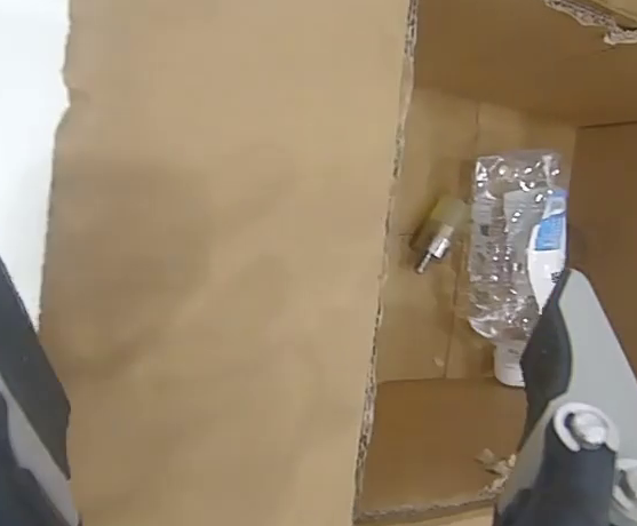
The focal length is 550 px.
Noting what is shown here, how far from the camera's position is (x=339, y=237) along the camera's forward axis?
0.19 metres

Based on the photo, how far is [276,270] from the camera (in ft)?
0.57

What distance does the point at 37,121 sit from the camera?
0.29m

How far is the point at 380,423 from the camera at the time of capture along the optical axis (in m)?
0.33

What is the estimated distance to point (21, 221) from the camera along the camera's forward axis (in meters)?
0.29

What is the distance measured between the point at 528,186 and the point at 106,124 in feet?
1.09

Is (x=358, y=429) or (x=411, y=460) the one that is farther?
(x=411, y=460)

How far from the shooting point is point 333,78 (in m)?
0.18

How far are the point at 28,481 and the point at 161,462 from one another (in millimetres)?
92

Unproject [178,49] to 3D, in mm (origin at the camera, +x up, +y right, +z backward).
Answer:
(56, -37, -141)

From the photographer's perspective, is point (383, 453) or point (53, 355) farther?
point (383, 453)

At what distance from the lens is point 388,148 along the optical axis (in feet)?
0.66

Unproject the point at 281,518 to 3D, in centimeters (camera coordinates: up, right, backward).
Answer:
(-8.9, -1.3, -19.2)

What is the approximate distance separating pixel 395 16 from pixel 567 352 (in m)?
0.14

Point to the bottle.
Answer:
(516, 245)

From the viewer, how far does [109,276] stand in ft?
0.45

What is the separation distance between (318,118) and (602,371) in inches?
4.52

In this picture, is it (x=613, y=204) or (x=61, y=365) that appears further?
(x=613, y=204)
